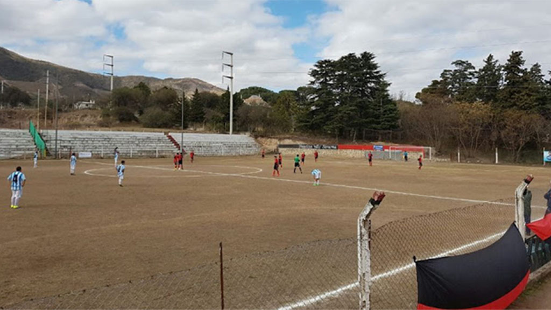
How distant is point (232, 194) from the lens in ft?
59.3

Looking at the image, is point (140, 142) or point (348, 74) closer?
point (140, 142)

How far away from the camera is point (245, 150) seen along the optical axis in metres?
66.0

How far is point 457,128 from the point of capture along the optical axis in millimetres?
59969

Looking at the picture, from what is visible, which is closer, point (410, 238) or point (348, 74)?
point (410, 238)

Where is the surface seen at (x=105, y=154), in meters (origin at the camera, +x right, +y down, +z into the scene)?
(-21.99, -0.03, 49.22)

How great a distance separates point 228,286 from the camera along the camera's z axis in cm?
629

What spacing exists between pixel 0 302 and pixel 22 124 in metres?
82.2

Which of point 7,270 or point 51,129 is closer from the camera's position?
point 7,270

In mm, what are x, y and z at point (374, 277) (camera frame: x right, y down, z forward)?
(1740, 2157, 6719)

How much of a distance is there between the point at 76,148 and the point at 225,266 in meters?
47.1

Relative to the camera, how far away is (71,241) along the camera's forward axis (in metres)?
9.21

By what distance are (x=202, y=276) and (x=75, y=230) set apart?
548 cm

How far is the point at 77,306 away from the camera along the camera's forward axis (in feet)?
17.8

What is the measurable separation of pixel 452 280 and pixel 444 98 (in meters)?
77.3

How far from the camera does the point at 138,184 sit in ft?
72.1

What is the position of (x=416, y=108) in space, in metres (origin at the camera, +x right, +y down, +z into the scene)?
(26.25, -8.58, 71.12)

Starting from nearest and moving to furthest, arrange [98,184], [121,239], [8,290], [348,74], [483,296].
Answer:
[483,296], [8,290], [121,239], [98,184], [348,74]

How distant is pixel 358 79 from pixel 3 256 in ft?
228

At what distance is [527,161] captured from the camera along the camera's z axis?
182 feet

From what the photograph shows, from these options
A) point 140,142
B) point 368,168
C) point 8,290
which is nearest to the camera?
point 8,290

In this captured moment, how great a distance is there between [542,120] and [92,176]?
58.2m

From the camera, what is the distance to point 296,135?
246 feet
